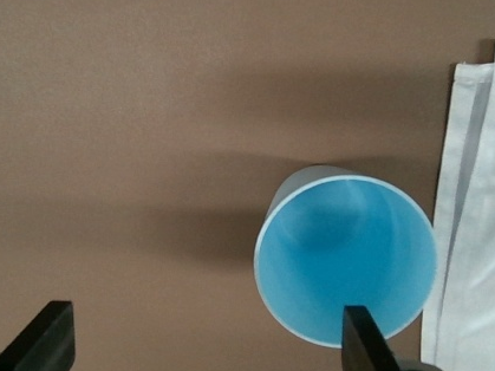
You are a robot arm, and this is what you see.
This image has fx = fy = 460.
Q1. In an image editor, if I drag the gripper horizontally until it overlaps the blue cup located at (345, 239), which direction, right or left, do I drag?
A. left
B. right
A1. B. right

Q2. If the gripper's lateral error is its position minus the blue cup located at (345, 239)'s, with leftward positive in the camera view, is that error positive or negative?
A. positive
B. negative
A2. A. positive

